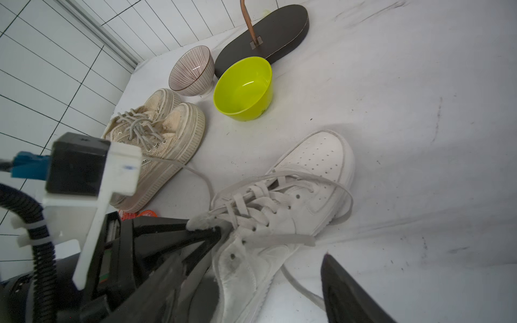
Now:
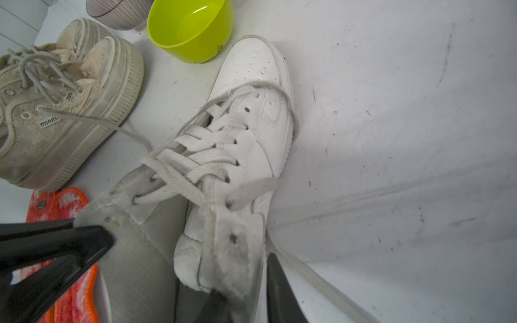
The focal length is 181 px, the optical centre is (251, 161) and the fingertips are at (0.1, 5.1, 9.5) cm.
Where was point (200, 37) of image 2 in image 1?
[252, 107]
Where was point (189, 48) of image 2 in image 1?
[243, 114]
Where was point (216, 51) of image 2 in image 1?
[260, 113]
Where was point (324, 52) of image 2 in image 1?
[342, 115]
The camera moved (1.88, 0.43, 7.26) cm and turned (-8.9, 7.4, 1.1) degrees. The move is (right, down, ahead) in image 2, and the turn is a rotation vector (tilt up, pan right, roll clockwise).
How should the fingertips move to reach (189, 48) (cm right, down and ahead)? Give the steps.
Same point in image 1: (243, 114)
Lens distortion: small, but non-square pixels can throw off triangulation
Depth ≈ 21.1 cm
Right of the camera ≈ -7.3 cm
Down from the camera ≈ -12.3 cm
From the fingertips = (right, down, depth) - fingertips = (-7.3, -12.3, 21.1) - (0.1, 5.1, 9.5) = (-7.4, -17.4, 11.6) cm
Would closing now pinch that exact spot? no
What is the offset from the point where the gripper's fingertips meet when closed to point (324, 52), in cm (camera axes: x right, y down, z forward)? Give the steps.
Same point in image 1: (342, 115)
Lens distortion: small, but non-square pixels can throw off triangulation
Depth ≈ 20.1 cm
Right of the camera ≈ 8.1 cm
Down from the camera ≈ -11.4 cm
From the fingertips = (right, down, depth) - fingertips = (8.1, -11.4, 20.1) - (0.1, 5.1, 9.5) = (8.0, -16.5, 10.6) cm
Would closing now pinch that exact spot? no
